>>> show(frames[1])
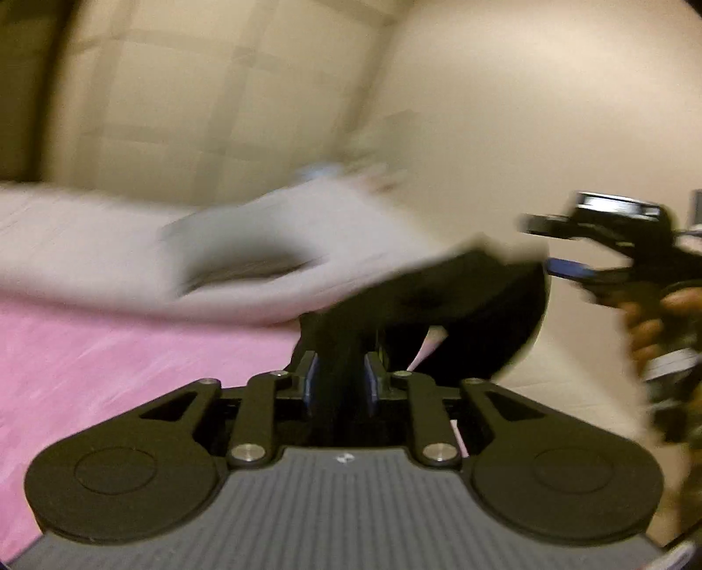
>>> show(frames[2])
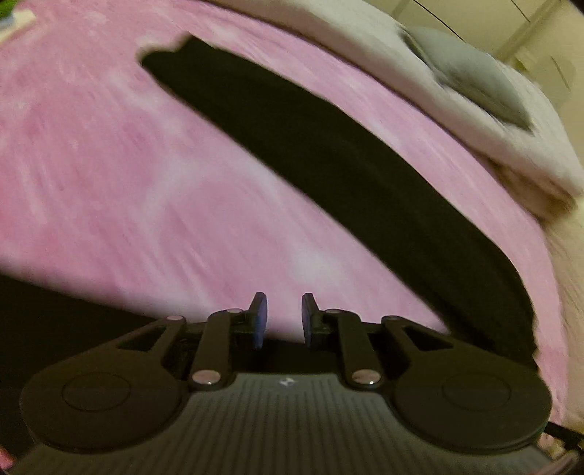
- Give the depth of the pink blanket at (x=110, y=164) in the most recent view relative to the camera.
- 21.1 centimetres
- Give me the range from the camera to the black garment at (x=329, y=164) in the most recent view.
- 33.2 centimetres
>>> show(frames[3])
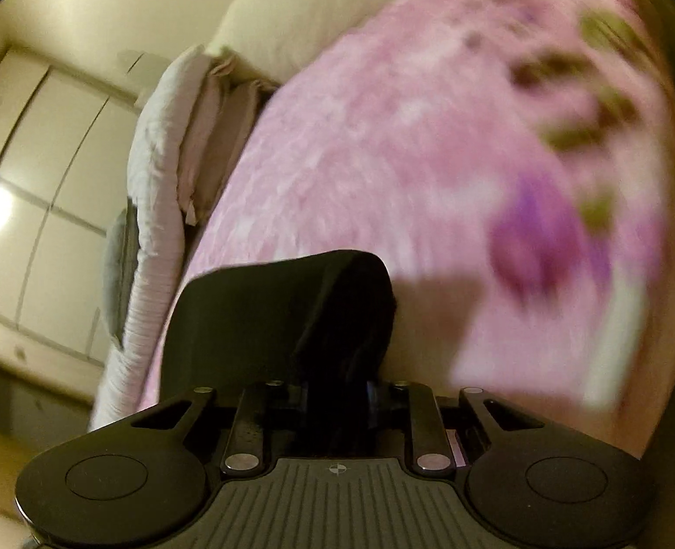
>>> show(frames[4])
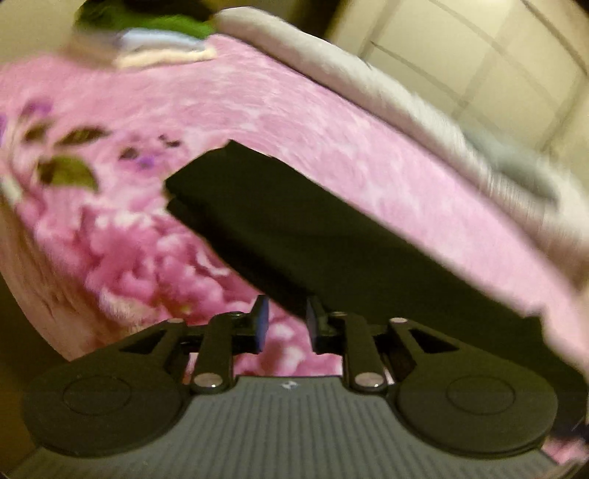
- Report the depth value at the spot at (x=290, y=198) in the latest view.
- 28.1 centimetres
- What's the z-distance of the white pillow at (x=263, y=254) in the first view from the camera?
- 93.9 centimetres
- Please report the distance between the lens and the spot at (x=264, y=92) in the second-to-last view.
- 79.8 centimetres
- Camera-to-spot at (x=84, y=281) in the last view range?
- 15.0 centimetres
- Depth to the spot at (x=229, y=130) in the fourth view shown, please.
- 36.0 centimetres
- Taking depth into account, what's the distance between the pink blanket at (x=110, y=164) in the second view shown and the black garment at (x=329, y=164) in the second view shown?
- 25.1 centimetres
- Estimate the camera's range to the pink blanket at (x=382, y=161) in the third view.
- 25.1 centimetres
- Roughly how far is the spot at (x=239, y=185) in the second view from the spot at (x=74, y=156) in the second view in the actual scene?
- 17.5 centimetres
